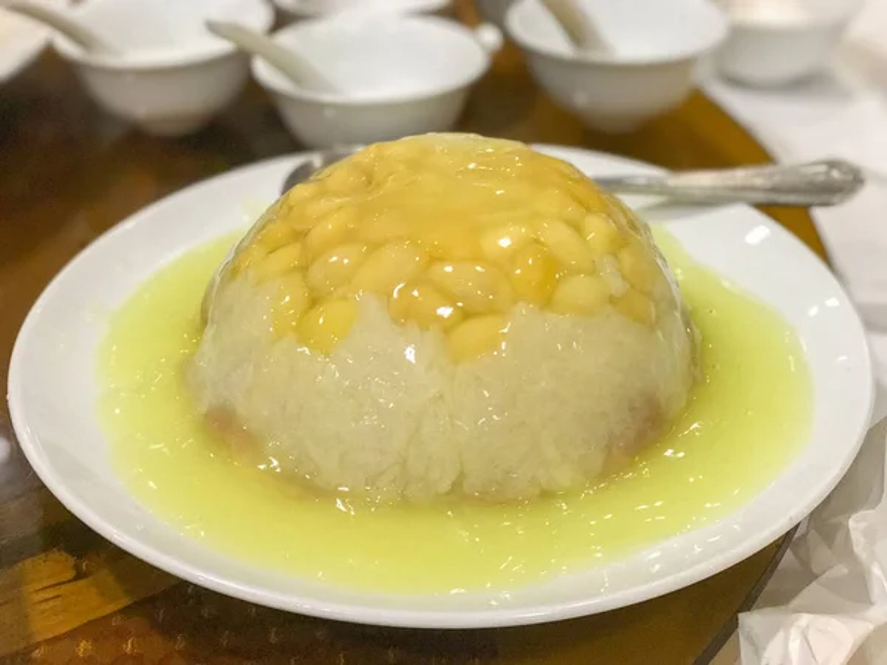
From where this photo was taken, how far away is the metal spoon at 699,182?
60.0 cm
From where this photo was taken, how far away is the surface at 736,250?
57.7 cm
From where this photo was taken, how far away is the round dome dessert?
45.0 cm
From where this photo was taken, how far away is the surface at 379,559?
42.6 cm
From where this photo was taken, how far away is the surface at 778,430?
47.5 cm
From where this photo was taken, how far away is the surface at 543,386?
45.3 cm
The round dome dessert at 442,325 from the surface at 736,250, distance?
17.9 cm
